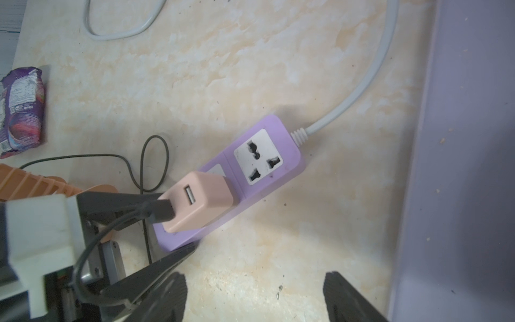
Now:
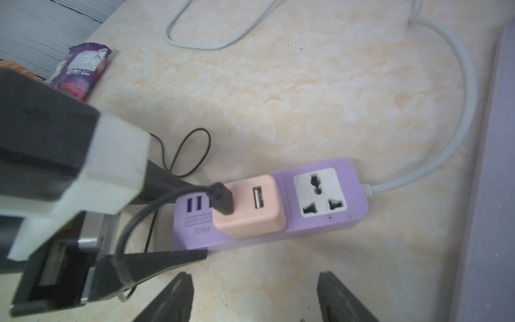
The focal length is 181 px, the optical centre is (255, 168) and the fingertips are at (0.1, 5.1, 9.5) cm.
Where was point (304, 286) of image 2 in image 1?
[277, 260]
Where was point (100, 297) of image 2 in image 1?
[114, 317]
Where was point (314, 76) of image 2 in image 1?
[249, 35]
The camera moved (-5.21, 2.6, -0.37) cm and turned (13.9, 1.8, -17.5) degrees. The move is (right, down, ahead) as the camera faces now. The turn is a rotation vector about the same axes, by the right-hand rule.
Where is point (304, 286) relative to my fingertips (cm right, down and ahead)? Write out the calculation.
In image 1: (277, 260)
Lens distortion: small
With the camera's turn undone = (277, 260) rotated by (-13.9, -1.8, 17.5) degrees = (233, 326)
Parallax in x = 233 − 304 = -71 px
Pixels from centre = 233 − 255 = -22 px
Depth = (focal length × move right − pixels from centre × move ahead) / parallax = (181 × (-5.21) − (-22) × (-0.37)) / (-71) = (-943.01 − 8.14) / (-71) = -951.15 / (-71) = 13.4 cm
Right of the camera ≈ 3.7 cm
Down from the camera ≈ 8.2 cm
From the fingertips = (right, down, depth) − fingertips = (3.7, 8.2, 13.4) − (0.1, 5.1, 9.5) = (3.6, 3.1, 3.9) cm
Is that point where the fingertips would close? no
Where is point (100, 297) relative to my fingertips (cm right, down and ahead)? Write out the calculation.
In image 1: (114, 317)
Lens distortion: small
With the camera's turn undone = (114, 317) rotated by (-13.9, -1.8, 17.5) degrees = (10, 345)
Parallax in x = 10 − 100 = -90 px
Pixels from centre = 10 − 255 = -245 px
Depth = (focal length × move right − pixels from centre × move ahead) / parallax = (181 × (-5.21) − (-245) × (-0.37)) / (-90) = (-943.01 − 90.65) / (-90) = -1033.66 / (-90) = 11.5 cm
Right of the camera ≈ -9.9 cm
Down from the camera ≈ 7.7 cm
From the fingertips = (right, down, depth) − fingertips = (-9.9, 7.7, 11.5) − (0.1, 5.1, 9.5) = (-10.0, 2.6, 2.0) cm
Is that point where the fingertips would close? no
